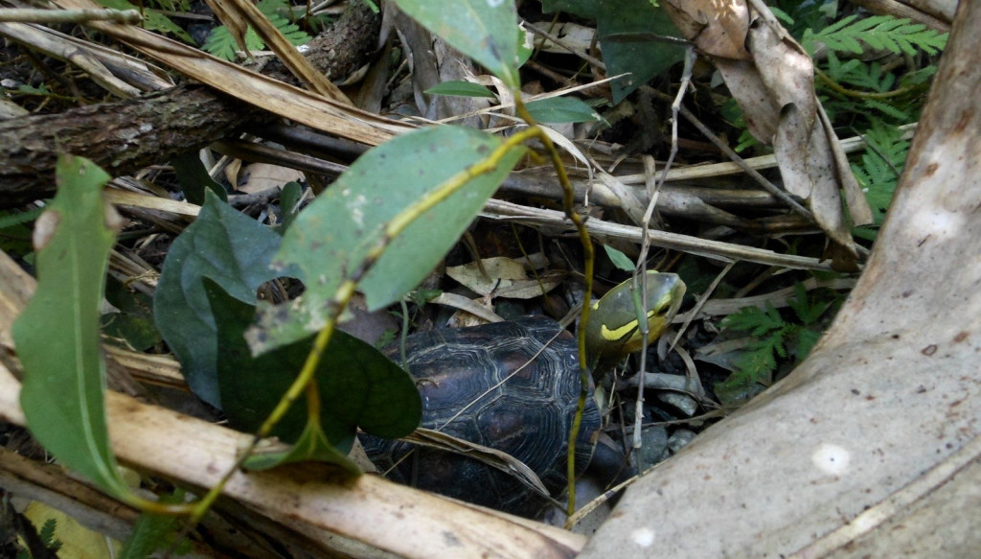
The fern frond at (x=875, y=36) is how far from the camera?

62.6 centimeters

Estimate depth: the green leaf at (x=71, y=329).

35.6 centimeters

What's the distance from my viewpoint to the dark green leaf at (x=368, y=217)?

32.5 centimeters

